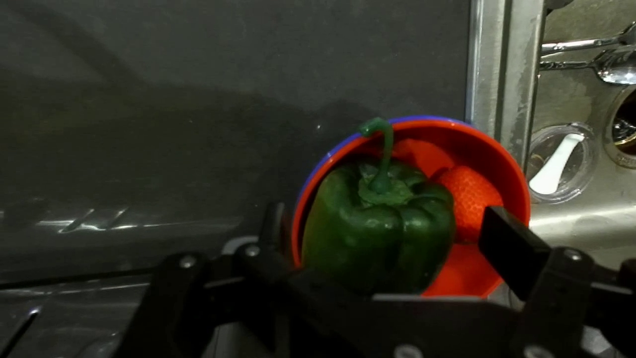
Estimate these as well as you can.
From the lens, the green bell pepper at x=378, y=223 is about 169 millimetres away.
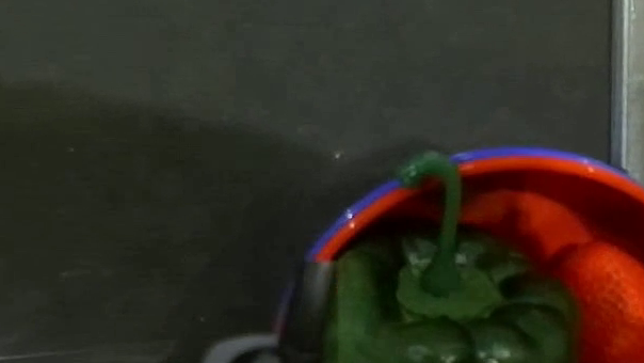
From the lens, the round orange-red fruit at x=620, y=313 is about 223 millimetres away.
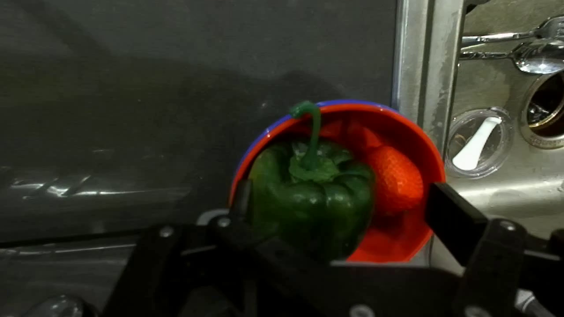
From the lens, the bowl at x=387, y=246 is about 218 millimetres away.
